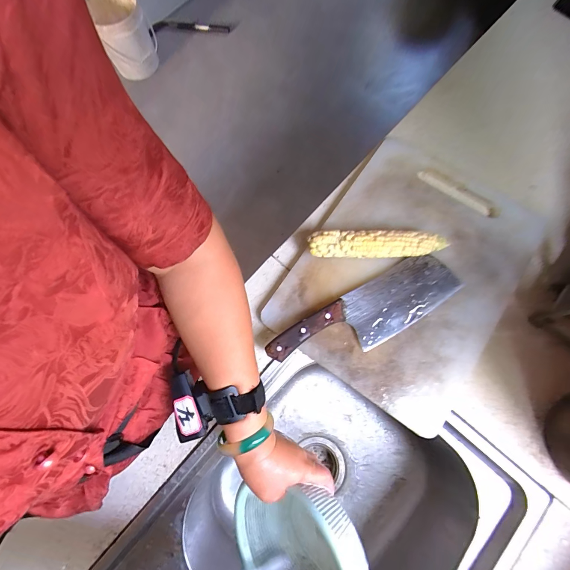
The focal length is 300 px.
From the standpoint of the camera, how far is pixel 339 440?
587 mm

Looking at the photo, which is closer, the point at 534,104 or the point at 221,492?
the point at 221,492

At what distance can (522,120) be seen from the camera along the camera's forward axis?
23.06 inches

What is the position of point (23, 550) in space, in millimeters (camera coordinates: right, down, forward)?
(-344, 349, 389)

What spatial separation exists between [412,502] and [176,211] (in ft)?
2.12

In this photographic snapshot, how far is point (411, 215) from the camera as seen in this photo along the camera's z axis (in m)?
0.48

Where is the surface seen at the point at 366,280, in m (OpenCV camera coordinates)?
(0.123, -0.007, 0.444)

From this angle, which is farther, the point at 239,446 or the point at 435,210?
the point at 435,210

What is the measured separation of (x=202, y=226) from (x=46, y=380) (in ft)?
0.49

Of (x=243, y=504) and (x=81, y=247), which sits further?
(x=243, y=504)

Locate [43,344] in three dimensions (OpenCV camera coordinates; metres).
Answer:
(-0.115, 0.028, 0.141)

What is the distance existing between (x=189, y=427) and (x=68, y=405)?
6.57 inches

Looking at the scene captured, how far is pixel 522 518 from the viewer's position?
0.40 m

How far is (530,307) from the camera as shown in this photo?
17.91 inches

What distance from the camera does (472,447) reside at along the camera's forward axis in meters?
0.42

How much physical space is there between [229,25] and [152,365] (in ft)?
6.40

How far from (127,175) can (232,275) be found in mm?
133

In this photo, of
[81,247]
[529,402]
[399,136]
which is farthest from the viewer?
[399,136]

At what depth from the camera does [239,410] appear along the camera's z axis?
0.952ft

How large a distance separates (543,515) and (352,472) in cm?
28.3

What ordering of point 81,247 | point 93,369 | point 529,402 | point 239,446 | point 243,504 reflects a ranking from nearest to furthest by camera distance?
point 81,247, point 93,369, point 239,446, point 243,504, point 529,402

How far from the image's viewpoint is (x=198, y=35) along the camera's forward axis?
1701 mm

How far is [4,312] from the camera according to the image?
0.12 m
